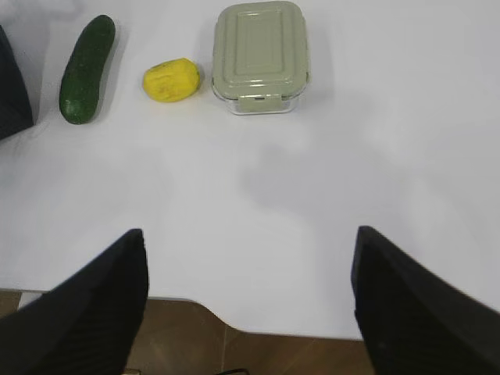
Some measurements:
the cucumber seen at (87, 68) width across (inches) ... 2
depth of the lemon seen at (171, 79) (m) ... 0.45
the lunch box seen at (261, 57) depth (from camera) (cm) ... 42
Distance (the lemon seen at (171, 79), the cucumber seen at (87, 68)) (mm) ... 113
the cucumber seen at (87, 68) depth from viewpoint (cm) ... 48
